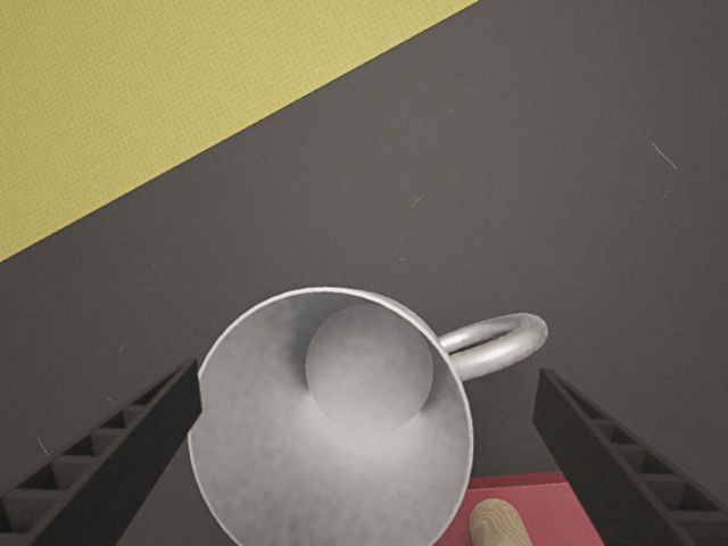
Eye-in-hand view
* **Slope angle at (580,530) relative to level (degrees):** 0°
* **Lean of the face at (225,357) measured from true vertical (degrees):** 0°
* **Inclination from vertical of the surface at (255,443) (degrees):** 2°
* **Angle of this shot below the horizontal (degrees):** 81°
